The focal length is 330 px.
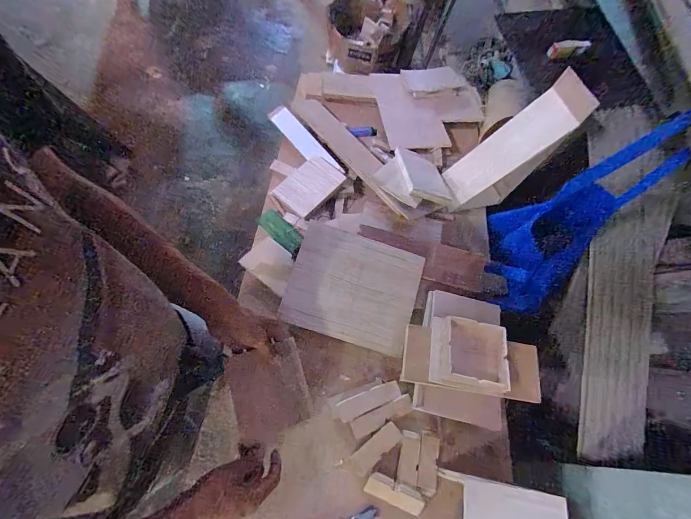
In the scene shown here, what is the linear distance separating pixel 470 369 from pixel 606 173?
16.02 inches

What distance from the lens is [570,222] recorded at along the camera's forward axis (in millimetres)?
660

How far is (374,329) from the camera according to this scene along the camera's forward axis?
0.614 m

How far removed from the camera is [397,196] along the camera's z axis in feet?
2.375

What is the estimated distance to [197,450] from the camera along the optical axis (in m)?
0.430

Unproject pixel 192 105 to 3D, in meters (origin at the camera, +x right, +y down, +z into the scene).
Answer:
(-0.883, -0.889, 1.890)

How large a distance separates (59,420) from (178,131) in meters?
1.914

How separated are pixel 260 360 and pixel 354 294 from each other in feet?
0.698

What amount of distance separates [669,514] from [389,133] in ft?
3.014

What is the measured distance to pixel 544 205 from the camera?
2.207 ft

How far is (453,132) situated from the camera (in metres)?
0.932

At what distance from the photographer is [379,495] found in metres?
0.512

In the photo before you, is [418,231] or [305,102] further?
[305,102]

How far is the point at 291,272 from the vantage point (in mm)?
650

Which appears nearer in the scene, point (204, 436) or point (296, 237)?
point (204, 436)

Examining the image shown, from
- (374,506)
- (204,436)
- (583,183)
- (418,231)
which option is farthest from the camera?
(418,231)

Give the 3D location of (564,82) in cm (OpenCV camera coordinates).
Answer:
(41.1, -33.2, 61.4)

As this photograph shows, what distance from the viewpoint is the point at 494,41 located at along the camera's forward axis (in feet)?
4.010

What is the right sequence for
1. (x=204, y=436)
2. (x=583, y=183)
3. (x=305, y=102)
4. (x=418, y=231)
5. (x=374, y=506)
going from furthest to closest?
(x=305, y=102) → (x=418, y=231) → (x=583, y=183) → (x=374, y=506) → (x=204, y=436)

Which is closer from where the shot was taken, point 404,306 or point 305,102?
point 404,306

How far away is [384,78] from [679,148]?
0.702 meters

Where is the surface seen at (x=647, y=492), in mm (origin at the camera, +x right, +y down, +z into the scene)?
(488, 377, 529)

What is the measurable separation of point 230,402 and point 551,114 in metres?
0.763
